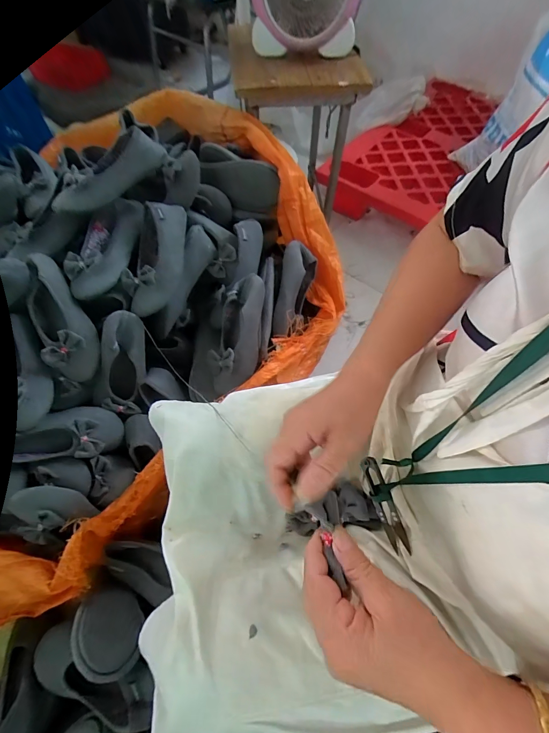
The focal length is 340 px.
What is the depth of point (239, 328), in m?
0.64
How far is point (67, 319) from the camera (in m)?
0.61
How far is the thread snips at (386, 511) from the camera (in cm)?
36.3
